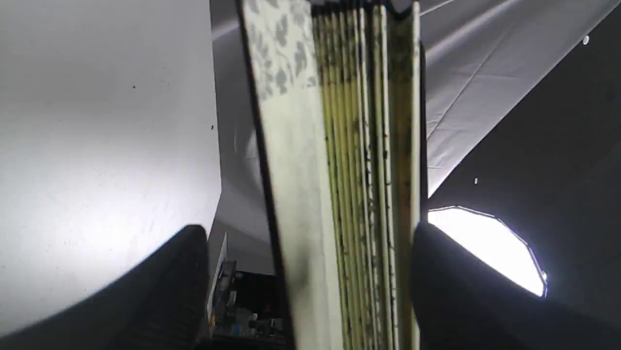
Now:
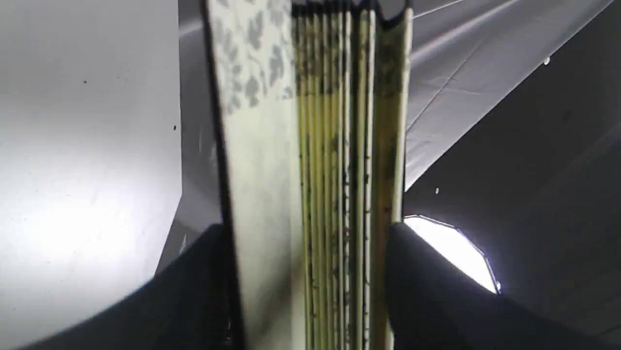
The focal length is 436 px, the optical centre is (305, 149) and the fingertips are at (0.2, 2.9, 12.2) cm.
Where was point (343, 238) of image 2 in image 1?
[368, 209]
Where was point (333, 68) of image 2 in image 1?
[350, 59]
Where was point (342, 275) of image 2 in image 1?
[369, 242]
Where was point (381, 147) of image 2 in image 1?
[399, 128]
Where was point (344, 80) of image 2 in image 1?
[361, 68]
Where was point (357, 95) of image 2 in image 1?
[374, 81]
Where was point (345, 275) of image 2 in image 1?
[371, 241]
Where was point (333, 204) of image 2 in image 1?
[357, 179]
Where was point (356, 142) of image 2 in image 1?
[375, 123]
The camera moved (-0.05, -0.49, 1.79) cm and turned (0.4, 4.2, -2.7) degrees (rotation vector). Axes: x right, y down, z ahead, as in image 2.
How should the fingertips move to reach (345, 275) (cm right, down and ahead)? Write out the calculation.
In image 1: (371, 241)
Lens distortion: small
Corrected for the turn = (371, 241) rotated by (-0.4, -4.2, 2.7) degrees = (334, 246)
Shift in y = 246 - 275 = -29 px
Pixels from centre = 246 - 149 = 97 px
Depth = (focal length * move down - pixels from centre * move ahead) / shift = (436 * (-0.49) - 97 * 1.79) / (-29) = (-213.64 - 173.63) / (-29) = -387.27 / (-29) = 13.4 cm
Right of the camera = (x - centre x) * depth / focal length = (345 - 305) * 13.4 / 436 = 1.2 cm
Down from the camera = (y - centre y) * depth / focal length = (275 - 149) * 13.4 / 436 = 3.9 cm
From the fingertips = (right, down, depth) - fingertips = (1.2, 3.9, 13.4) - (0.2, 2.9, 12.2) = (1.0, 1.0, 1.2) cm
Between the fingers? maybe
